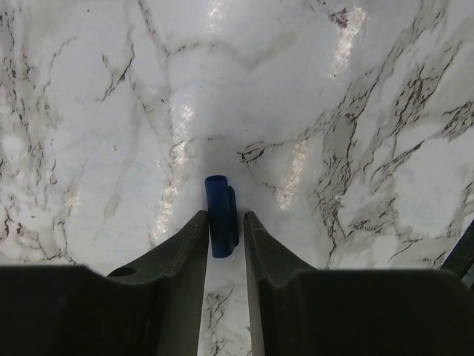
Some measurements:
For the blue-capped marker at (219, 193), what's the left/right correction for the gripper (centimetres)? -> left 0.3 centimeters
I'd like the distance from the camera to the blue-capped marker at (219, 193). [centimetres] -> approx. 14.0 centimeters
